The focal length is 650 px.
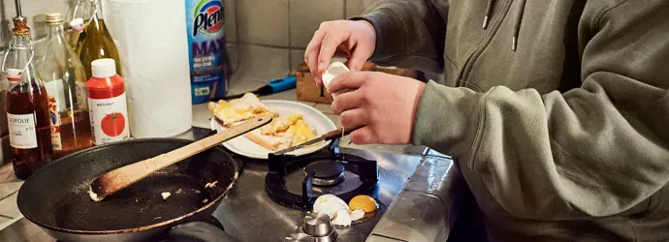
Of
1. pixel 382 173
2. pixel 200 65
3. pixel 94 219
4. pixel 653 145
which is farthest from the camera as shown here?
pixel 200 65

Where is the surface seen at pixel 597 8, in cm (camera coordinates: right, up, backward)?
(27, 11, -66)

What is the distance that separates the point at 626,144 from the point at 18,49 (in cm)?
83

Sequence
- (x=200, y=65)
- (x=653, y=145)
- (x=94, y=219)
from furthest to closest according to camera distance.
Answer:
(x=200, y=65), (x=94, y=219), (x=653, y=145)

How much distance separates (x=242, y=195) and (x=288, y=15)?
1.97 ft

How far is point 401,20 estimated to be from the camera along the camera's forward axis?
3.60 feet

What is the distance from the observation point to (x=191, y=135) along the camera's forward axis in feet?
3.87

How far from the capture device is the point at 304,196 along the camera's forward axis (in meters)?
0.89

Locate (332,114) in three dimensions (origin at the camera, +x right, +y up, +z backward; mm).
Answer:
(-5, 12, -1276)

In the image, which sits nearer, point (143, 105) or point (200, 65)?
point (143, 105)

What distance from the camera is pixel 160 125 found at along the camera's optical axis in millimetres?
1138

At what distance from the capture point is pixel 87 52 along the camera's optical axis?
1.10 meters

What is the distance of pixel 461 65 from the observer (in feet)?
3.01

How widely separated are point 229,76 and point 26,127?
61 cm

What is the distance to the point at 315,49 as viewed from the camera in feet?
3.17

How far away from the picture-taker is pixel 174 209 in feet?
2.89

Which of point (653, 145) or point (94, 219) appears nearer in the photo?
point (653, 145)

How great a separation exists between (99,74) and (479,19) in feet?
1.92

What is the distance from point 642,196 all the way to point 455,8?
0.44m

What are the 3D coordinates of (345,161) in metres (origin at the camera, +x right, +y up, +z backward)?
(0.02, -0.06, -1.00)

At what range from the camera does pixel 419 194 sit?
91 centimetres

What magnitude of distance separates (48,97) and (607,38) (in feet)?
2.66

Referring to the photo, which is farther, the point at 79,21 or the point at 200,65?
the point at 200,65
